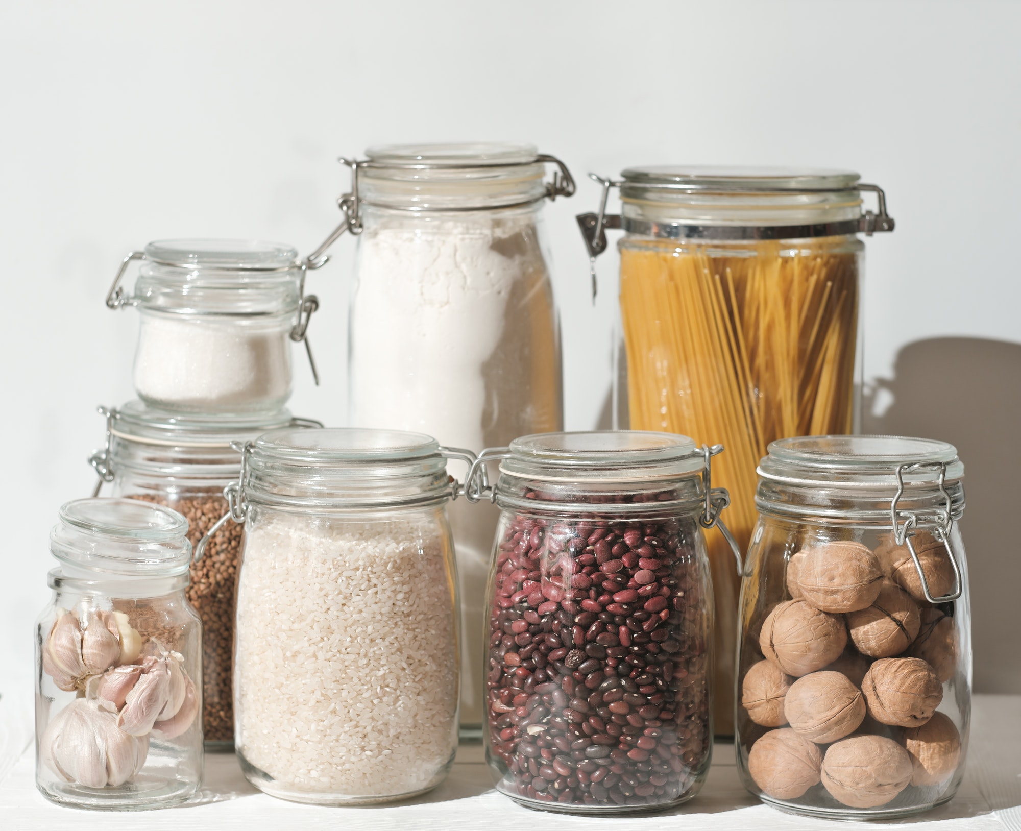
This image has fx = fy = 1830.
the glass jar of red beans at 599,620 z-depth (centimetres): 79.4
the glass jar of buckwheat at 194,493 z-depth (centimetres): 90.7
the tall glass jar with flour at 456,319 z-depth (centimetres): 88.4
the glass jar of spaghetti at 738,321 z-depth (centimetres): 88.2
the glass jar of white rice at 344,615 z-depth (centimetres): 81.0
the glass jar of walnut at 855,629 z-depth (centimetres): 79.8
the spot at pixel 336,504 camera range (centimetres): 81.9
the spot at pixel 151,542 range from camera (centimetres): 82.3
